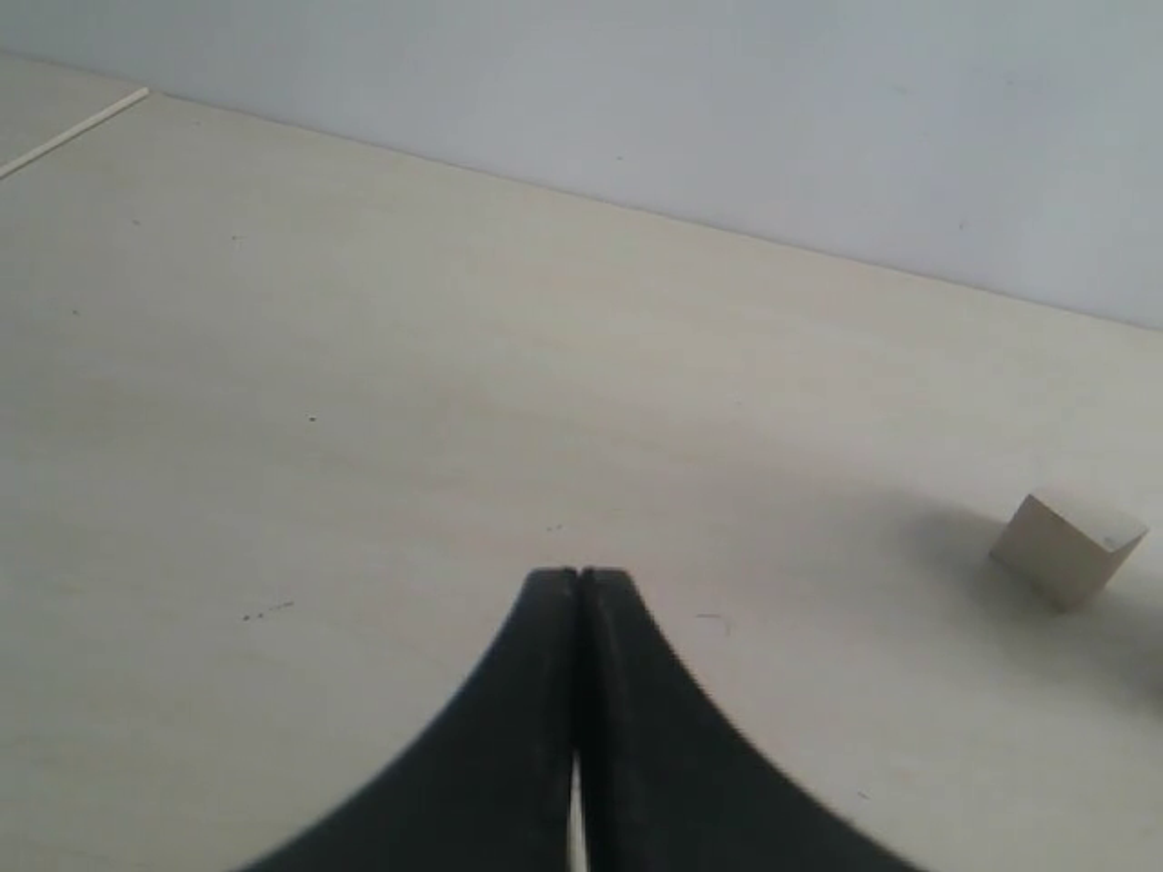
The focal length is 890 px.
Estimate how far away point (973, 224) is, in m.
0.641
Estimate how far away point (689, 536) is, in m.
0.397
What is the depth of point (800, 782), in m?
0.310
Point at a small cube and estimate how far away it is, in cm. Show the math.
Location: (1063, 540)
Edge pixels: (1034, 584), (1095, 502)
Span in the image = √((1095 − 1034)² + (584 − 502)²) = 102 px
Real span ≈ 4.5 cm
Depth = focal length × real span ÷ span in the image = 890 × 4.5 ÷ 102 = 39.3 cm
